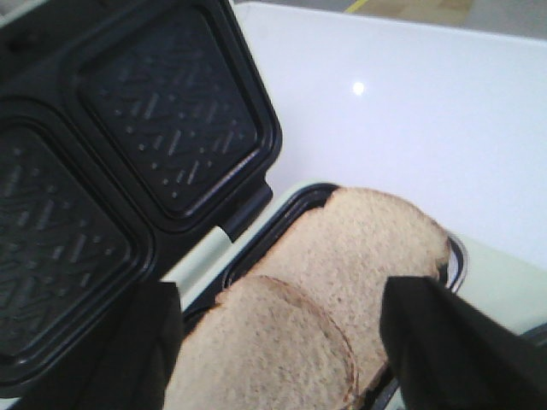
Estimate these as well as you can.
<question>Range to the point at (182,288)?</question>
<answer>approximately 11.4 inches</answer>
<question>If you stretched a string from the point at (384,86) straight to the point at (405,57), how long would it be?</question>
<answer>approximately 2.4 inches</answer>
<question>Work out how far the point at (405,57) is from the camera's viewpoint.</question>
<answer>approximately 20.4 inches</answer>
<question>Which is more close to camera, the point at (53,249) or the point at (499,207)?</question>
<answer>the point at (53,249)</answer>
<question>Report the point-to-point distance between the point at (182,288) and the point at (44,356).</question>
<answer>approximately 3.5 inches</answer>
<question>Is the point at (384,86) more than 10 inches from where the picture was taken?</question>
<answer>yes</answer>
